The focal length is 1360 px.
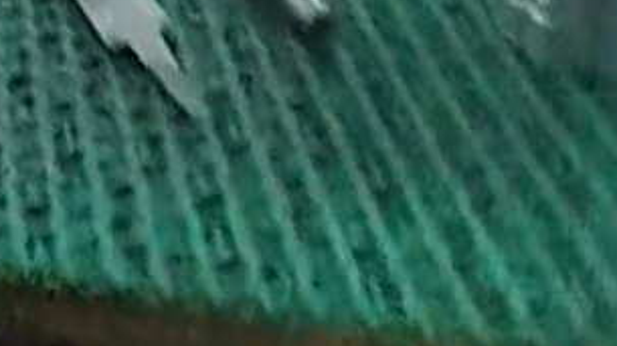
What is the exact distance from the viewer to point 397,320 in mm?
285

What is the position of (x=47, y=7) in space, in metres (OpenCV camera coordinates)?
(-0.076, -0.048, 0.392)

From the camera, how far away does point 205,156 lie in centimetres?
33.4

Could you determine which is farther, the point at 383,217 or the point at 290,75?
the point at 290,75

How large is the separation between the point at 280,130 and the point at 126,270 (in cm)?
5.8

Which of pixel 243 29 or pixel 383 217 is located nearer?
pixel 383 217

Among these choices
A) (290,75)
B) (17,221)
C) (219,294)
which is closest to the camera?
(219,294)

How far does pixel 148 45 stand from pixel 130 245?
0.234ft

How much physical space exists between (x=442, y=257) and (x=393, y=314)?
0.069ft

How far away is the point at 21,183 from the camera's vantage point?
33.3cm

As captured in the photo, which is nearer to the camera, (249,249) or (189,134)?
(249,249)

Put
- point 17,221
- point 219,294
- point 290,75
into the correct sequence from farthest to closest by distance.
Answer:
point 290,75, point 17,221, point 219,294

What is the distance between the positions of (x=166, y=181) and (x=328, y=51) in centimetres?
5.8

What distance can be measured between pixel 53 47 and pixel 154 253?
0.095m

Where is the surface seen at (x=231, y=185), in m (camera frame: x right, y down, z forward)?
(-0.018, 0.003, 0.325)

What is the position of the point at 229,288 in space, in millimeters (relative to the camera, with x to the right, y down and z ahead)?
(-17, 25, 296)

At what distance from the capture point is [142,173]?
332 millimetres

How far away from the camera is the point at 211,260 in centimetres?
30.5

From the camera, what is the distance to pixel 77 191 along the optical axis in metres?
0.328

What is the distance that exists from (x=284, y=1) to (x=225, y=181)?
66mm

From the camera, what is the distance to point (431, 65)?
349mm

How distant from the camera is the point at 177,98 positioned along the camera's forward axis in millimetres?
351

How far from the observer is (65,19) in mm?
386
